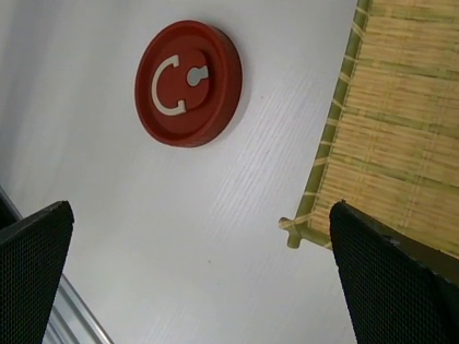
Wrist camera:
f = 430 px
fingers to the red lid how far
=> The fingertips are 25.1 cm from the red lid.
